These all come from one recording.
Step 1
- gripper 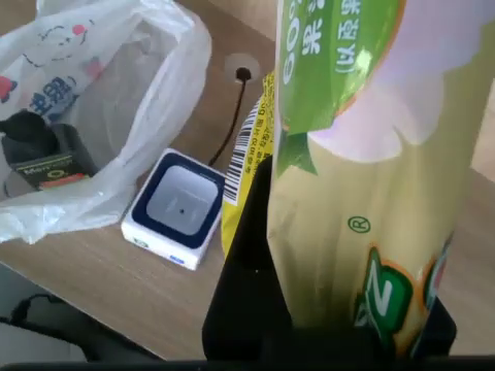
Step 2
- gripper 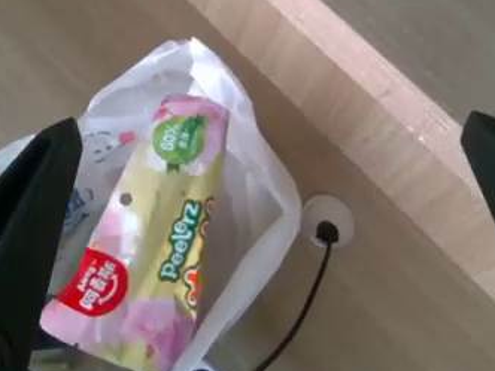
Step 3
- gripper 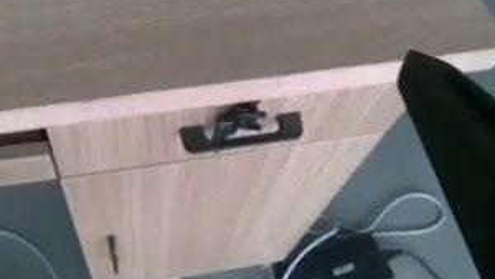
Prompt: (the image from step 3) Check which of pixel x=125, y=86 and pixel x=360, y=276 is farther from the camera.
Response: Pixel x=360, y=276

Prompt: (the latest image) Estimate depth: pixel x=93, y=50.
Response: About 388 millimeters

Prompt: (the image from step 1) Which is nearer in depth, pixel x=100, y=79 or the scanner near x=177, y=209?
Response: The scanner near x=177, y=209

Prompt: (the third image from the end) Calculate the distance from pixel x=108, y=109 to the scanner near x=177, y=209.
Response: About 188 millimeters

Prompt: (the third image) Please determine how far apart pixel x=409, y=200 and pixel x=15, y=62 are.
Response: About 1043 millimeters

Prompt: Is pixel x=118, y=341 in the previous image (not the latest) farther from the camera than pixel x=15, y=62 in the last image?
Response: No

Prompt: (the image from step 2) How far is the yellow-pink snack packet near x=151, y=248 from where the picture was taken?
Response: About 290 millimeters

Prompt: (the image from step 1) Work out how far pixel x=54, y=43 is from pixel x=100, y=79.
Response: About 69 millimeters

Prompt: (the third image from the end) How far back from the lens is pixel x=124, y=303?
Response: About 398 millimeters

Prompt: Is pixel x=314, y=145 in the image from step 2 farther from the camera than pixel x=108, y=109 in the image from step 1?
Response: Yes

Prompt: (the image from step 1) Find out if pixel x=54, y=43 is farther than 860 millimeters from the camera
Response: No

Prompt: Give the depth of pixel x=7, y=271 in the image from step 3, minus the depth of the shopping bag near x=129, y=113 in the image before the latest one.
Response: 589 millimeters

